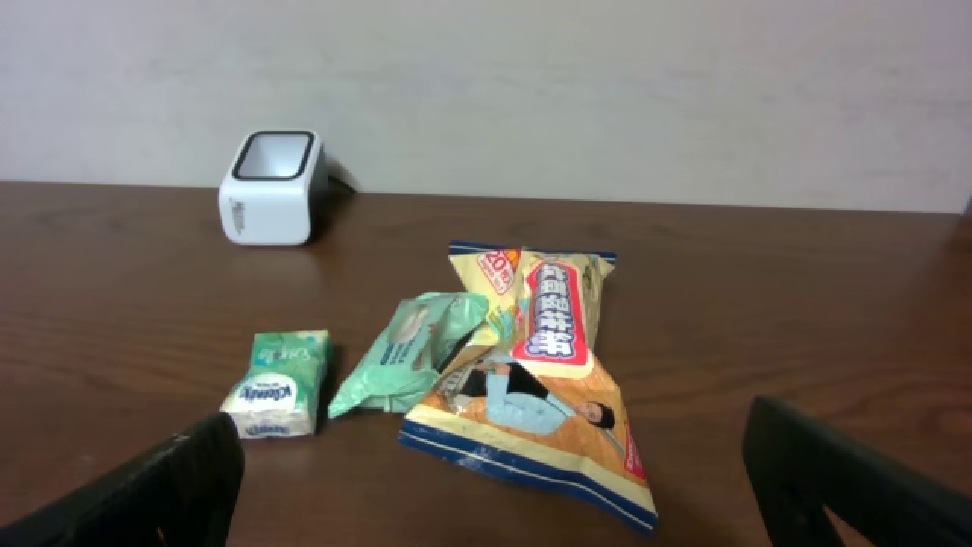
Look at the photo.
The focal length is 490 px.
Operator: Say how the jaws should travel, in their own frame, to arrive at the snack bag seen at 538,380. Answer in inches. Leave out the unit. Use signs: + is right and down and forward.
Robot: (+1.2, +4.0, +6.2)
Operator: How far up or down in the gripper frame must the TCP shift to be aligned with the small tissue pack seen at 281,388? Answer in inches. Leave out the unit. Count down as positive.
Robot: +4.4
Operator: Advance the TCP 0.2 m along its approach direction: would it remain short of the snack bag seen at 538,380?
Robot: no
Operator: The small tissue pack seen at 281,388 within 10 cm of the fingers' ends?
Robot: no
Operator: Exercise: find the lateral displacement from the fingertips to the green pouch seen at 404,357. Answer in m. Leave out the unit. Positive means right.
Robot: -0.049
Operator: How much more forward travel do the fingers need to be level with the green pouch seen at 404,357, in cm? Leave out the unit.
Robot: 18.5
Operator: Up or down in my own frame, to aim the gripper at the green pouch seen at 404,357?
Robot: down
